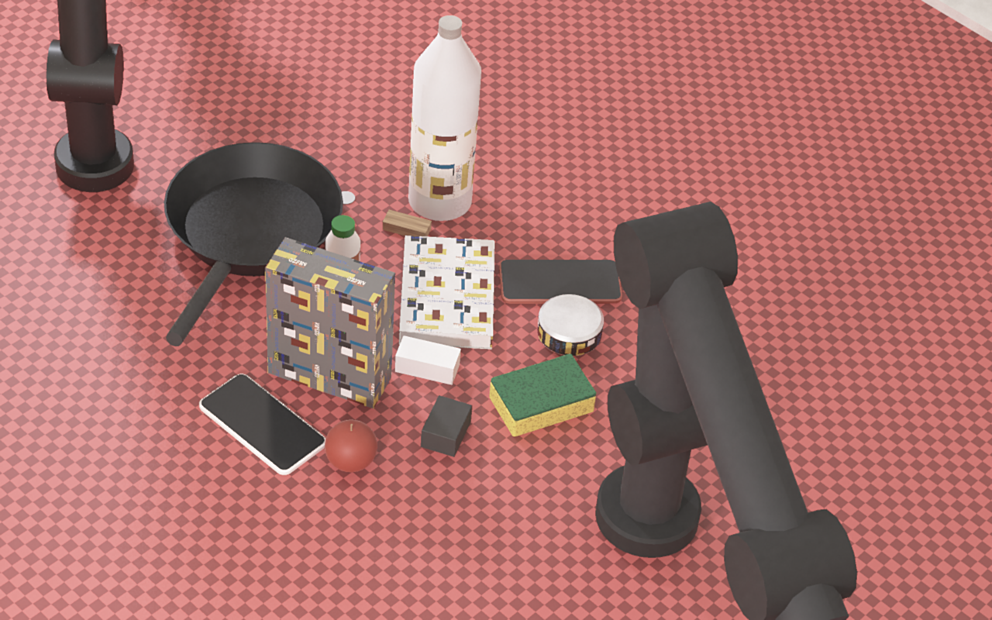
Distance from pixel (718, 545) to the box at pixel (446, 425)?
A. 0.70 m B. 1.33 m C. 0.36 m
C
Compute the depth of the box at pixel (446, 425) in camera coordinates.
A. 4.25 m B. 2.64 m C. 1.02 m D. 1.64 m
B
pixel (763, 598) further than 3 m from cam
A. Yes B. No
B
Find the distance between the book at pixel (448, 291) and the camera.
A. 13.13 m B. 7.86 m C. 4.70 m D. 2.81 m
D
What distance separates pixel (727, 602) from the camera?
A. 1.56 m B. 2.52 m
B
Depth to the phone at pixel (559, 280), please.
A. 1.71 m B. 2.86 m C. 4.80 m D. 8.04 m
B
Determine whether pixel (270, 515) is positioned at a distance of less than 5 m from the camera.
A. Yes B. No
A
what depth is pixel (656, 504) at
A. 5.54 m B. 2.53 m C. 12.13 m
B
